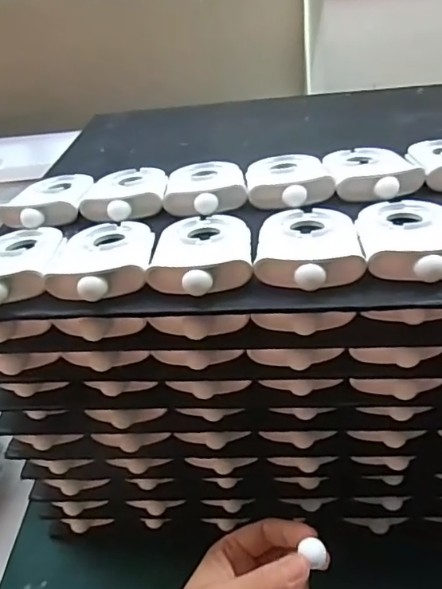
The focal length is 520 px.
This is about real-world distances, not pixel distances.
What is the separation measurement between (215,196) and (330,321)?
0.391ft

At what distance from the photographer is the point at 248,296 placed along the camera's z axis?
0.29 meters

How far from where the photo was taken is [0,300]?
29.5 centimetres

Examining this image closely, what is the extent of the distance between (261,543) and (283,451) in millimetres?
61

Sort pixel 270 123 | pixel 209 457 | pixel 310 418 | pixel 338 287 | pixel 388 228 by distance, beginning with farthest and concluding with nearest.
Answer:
pixel 270 123 > pixel 209 457 > pixel 310 418 > pixel 388 228 > pixel 338 287

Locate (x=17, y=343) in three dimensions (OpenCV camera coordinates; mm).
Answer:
(-124, 30, 317)

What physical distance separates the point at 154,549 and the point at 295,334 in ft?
0.79

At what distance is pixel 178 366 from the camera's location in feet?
1.04

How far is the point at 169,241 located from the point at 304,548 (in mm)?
202

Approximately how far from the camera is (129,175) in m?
0.41

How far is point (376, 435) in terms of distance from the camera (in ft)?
1.16

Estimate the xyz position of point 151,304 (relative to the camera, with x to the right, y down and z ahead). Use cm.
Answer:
(-3.8, 0.6, 28.7)

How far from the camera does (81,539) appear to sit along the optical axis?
442mm

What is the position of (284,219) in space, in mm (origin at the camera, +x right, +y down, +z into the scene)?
(40, -48, 332)

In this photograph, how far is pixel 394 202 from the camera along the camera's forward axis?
33.9 cm

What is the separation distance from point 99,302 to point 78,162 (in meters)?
0.23

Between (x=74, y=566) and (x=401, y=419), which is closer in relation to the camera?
(x=401, y=419)

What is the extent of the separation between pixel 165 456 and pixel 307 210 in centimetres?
20.2

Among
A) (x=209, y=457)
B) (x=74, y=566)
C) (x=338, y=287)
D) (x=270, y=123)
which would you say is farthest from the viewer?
(x=270, y=123)

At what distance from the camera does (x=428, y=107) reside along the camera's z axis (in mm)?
487

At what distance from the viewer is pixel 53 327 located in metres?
0.32

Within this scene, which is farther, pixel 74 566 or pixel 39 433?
pixel 74 566
